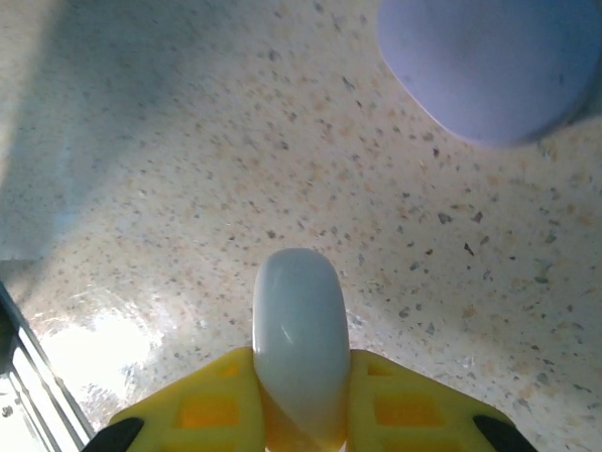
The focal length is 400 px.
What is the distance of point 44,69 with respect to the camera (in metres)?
0.287

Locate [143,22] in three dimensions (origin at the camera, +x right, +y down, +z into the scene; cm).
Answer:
(-8.6, -11.1, 21.5)

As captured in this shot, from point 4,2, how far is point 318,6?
325 millimetres

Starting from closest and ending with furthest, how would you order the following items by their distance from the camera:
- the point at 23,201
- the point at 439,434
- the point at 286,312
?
the point at 439,434
the point at 286,312
the point at 23,201

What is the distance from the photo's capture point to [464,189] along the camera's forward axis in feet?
0.396

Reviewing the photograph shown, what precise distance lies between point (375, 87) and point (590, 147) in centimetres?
6.7

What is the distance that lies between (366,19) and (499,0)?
0.057 metres

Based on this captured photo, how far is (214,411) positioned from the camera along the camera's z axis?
7.1 centimetres

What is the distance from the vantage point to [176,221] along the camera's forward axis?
0.661ft

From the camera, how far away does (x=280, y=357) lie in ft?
0.244

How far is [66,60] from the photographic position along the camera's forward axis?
268 millimetres

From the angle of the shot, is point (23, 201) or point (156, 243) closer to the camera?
point (156, 243)

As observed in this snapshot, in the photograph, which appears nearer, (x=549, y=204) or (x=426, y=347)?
(x=549, y=204)

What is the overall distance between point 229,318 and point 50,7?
0.869 ft

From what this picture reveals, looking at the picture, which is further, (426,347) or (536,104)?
(426,347)

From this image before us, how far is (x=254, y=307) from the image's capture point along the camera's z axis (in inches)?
3.36

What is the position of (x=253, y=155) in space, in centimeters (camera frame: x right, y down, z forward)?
(-2.0, -3.0, 17.0)

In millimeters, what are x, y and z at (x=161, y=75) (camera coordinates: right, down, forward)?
(-73, -79, 206)

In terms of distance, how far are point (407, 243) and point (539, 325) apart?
4.4cm

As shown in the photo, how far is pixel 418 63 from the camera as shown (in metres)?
0.102

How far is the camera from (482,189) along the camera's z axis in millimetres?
118

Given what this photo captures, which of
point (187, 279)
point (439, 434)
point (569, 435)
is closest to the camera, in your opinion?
point (439, 434)

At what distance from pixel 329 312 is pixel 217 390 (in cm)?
2.6
